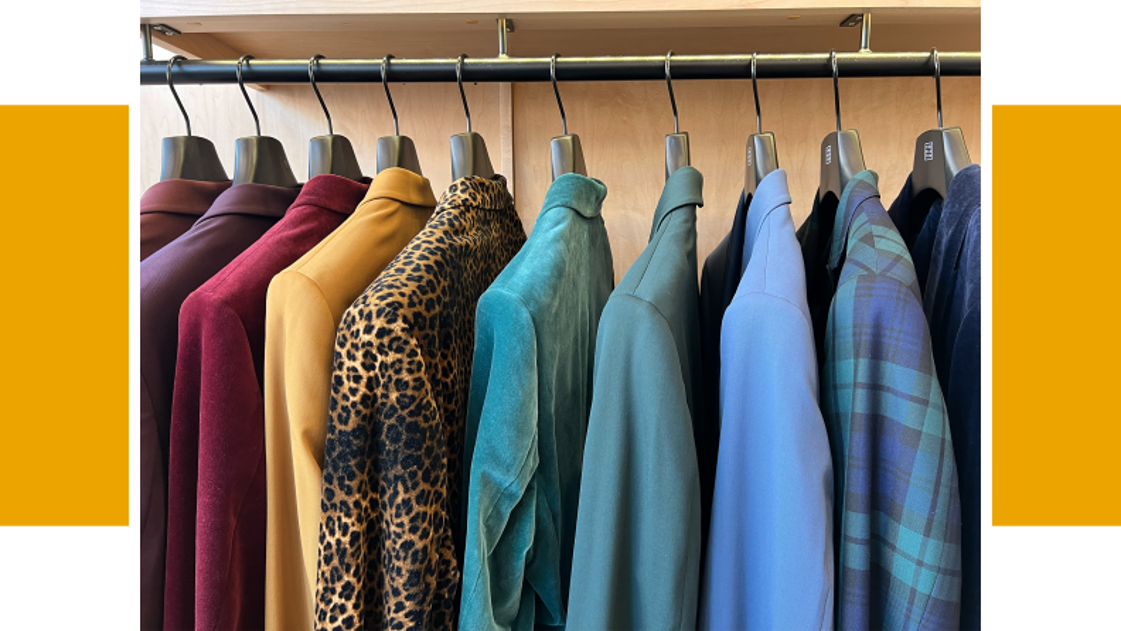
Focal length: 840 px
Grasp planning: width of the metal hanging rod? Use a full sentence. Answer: A gripper closing on the metal hanging rod needs an opening of about 1.0 inches.
